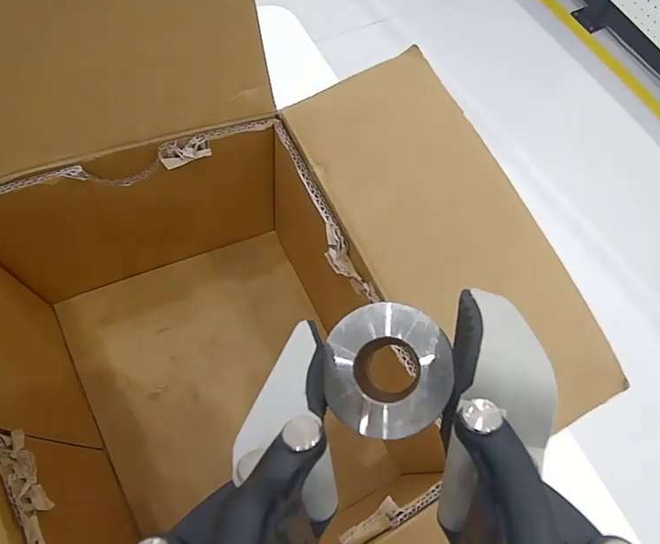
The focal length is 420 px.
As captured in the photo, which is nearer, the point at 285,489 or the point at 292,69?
the point at 285,489

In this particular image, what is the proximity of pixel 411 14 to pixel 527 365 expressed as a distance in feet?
6.260

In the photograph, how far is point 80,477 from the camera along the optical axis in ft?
1.008

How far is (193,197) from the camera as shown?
38.4 centimetres

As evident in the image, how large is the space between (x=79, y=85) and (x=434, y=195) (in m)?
0.233

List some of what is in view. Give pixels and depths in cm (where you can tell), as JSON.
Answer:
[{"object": "ring", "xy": [429, 388]}, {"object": "box", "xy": [145, 230], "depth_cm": 39.3}]

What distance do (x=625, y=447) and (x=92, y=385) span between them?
1257mm

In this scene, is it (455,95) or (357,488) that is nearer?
(357,488)

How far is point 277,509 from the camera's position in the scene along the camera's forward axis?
76 millimetres

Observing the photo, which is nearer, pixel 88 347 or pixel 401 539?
pixel 401 539

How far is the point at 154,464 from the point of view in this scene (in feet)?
1.217

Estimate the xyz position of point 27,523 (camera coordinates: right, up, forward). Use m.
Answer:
(-0.155, -0.130, 0.228)

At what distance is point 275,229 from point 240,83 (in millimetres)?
173

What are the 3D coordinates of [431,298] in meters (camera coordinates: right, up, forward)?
(0.066, -0.022, 0.284)

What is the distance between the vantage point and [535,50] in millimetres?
1720

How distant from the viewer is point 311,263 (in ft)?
1.297

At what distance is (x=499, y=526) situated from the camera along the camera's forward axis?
0.064m

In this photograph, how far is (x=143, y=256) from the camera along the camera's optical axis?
423 mm
